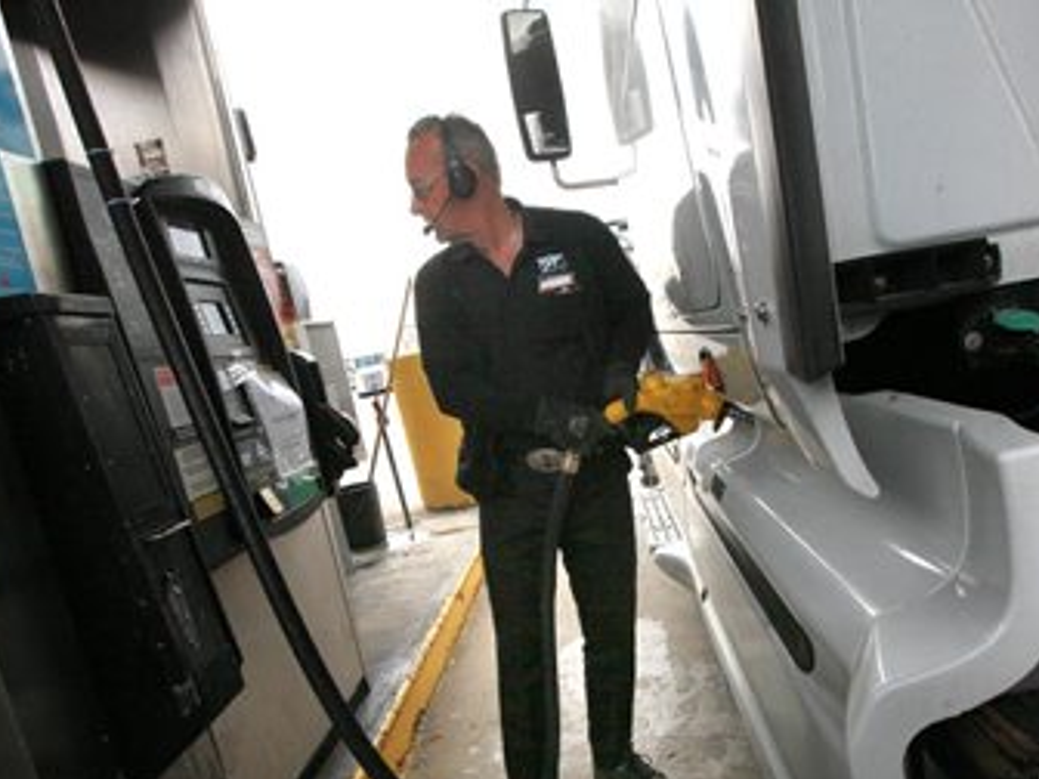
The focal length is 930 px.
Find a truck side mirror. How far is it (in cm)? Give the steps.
Pixel: (536, 85)
Edges: (521, 10), (551, 159)
Apparent span = sqrt((551 - 521)^2 + (159 - 10)^2) = 152 px
Real span ≈ 36.4 cm
Distance = focal length * real span / apparent span = 930 * 36.4 / 152 = 222.7 cm
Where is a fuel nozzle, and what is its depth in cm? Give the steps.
Pixel: (666, 409)
Edges: (607, 421), (722, 394)
Apparent span = sqrt((722 - 607)^2 + (421 - 394)^2) = 118 px
Real span ≈ 25.7 cm
Distance = focal length * real span / apparent span = 930 * 25.7 / 118 = 202.6 cm
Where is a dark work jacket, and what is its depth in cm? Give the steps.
Pixel: (527, 332)
Edges: (459, 483), (604, 227)
Apparent span = sqrt((604 - 459)^2 + (483 - 227)^2) = 294 px
Real span ≈ 68.5 cm
Distance = focal length * real span / apparent span = 930 * 68.5 / 294 = 216.7 cm
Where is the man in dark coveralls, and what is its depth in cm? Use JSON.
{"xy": [524, 406], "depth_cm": 208.3}
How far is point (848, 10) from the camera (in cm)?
128.3
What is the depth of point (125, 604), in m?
1.638
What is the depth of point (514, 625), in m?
2.213
